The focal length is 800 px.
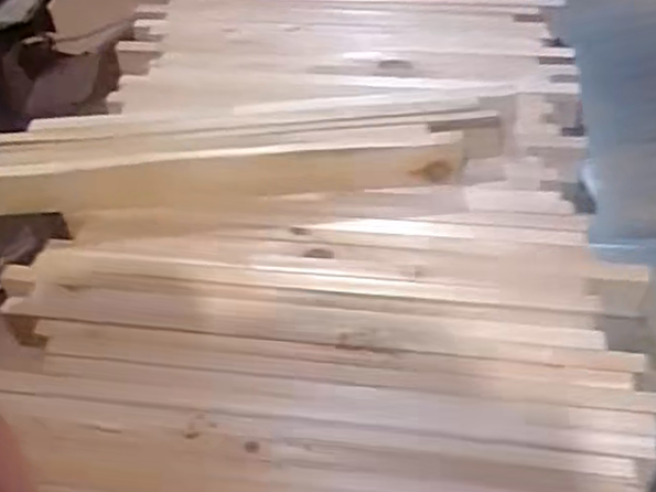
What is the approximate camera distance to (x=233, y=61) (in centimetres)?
98.2

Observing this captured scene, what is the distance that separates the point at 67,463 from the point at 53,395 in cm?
6.8

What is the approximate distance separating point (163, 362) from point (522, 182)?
1.285 feet

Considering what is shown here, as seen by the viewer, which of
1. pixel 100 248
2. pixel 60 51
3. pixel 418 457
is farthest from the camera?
pixel 60 51

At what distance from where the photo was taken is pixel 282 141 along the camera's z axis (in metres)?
0.79

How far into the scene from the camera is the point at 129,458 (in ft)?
2.01

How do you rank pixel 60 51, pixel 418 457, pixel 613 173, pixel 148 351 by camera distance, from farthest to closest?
1. pixel 60 51
2. pixel 613 173
3. pixel 148 351
4. pixel 418 457

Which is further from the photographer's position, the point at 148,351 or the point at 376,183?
the point at 376,183

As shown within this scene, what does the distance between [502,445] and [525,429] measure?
0.072ft

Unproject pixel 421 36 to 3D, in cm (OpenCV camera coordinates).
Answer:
(11.7, -26.2, 99.7)

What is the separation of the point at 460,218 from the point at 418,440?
0.773ft

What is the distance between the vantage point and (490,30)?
100.4cm

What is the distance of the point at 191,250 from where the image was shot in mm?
754

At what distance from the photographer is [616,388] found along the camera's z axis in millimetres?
619

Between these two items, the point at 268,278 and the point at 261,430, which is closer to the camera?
the point at 261,430

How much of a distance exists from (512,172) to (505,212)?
2.64 inches

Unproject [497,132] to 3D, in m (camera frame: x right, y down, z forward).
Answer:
(0.173, -0.115, 0.815)

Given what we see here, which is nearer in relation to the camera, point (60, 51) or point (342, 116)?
point (342, 116)

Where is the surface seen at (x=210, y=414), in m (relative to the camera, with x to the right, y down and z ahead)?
(-0.094, 0.133, 0.632)

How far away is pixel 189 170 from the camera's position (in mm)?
802

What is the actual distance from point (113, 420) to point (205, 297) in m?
0.14

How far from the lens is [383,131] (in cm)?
78.6

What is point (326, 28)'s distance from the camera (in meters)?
1.03
